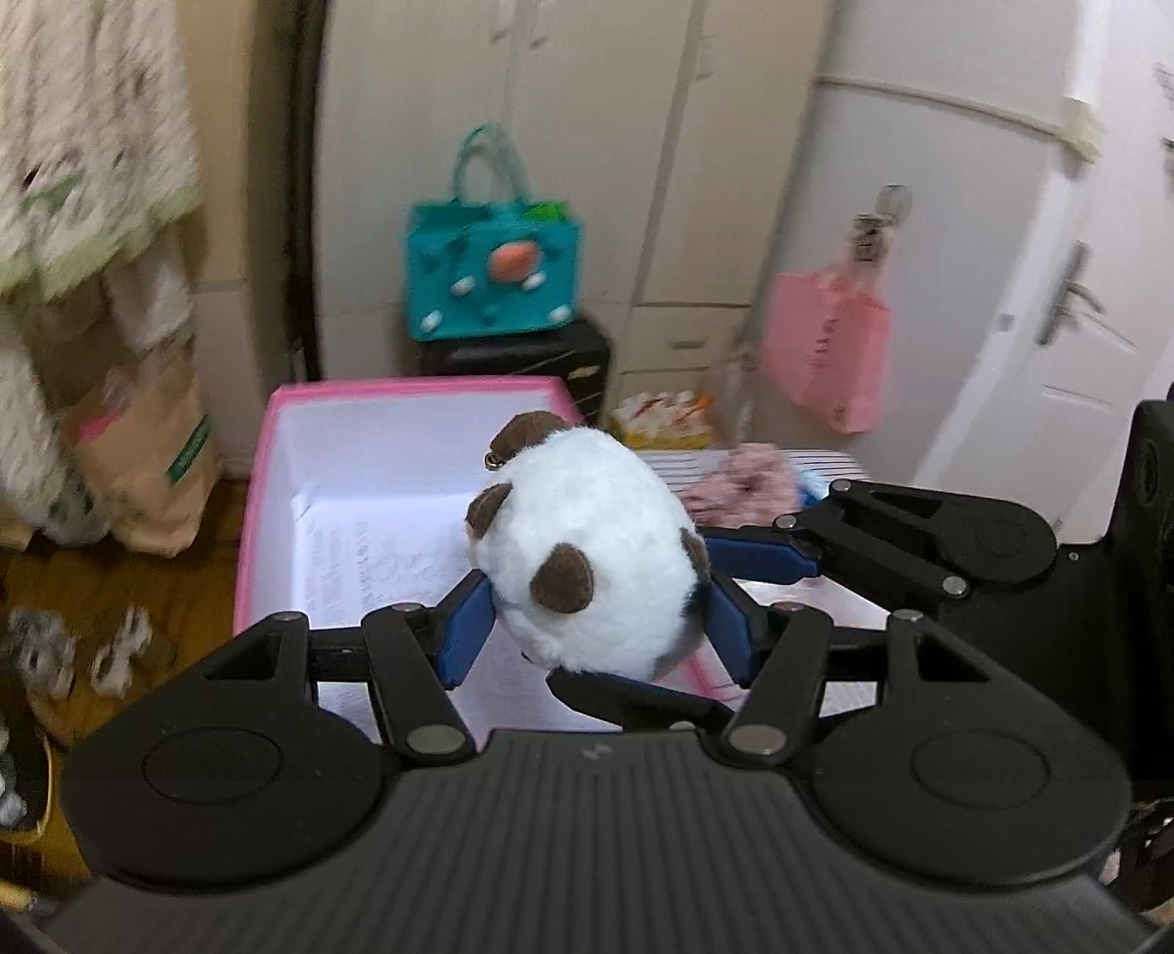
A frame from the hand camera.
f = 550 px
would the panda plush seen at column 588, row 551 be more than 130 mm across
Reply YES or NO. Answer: NO
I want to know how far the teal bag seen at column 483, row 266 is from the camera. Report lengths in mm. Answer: about 852 mm
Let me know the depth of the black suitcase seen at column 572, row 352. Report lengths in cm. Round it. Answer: about 100 cm
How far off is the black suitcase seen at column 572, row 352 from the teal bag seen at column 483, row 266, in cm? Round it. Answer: about 24 cm
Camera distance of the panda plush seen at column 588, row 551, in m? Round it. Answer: about 0.13 m
